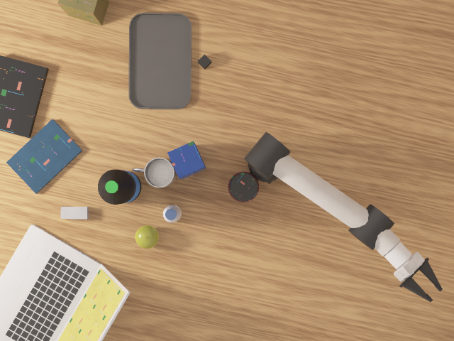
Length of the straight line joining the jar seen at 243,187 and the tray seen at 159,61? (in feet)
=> Approximately 1.4 ft.
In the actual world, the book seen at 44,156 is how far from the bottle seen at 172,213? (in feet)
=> Straight line: 1.3 ft.
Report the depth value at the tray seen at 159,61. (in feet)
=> Estimated at 8.0 ft.
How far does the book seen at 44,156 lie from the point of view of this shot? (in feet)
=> Maybe 7.9 ft.
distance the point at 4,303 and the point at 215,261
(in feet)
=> Looks like 1.9 ft.
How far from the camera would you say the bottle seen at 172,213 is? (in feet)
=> The bottle seen at 172,213 sits about 7.6 ft away.
